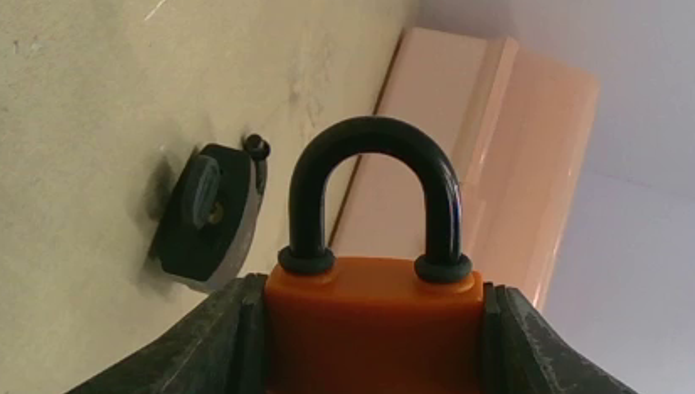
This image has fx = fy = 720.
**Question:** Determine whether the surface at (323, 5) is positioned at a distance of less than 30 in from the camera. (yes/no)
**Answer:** Yes

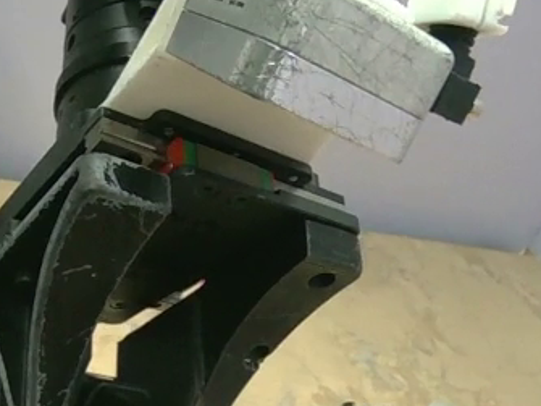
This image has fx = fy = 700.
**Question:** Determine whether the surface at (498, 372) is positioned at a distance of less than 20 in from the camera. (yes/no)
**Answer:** No

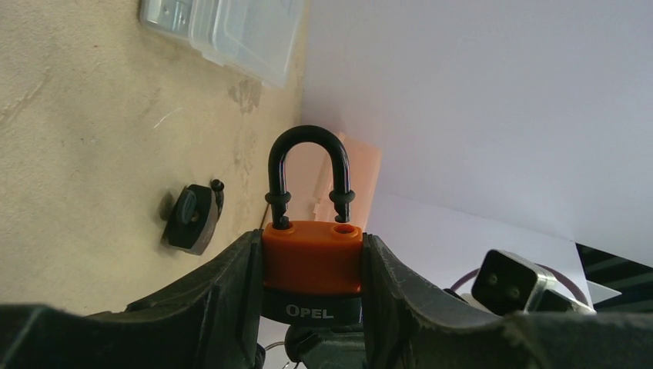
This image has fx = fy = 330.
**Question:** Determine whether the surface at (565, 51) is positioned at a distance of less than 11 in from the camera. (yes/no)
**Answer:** No

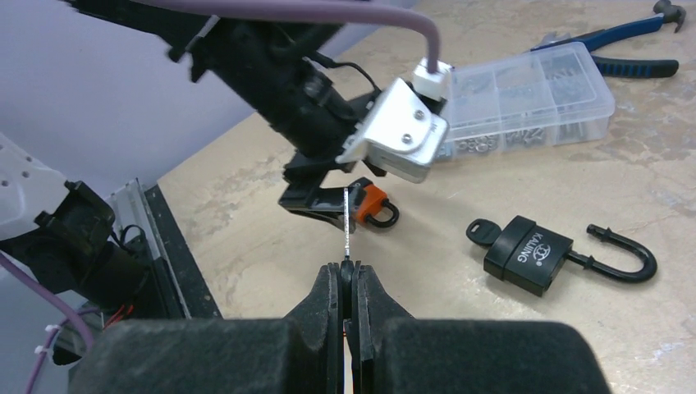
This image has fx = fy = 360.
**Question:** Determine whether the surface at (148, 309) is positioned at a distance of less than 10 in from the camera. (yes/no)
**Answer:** No

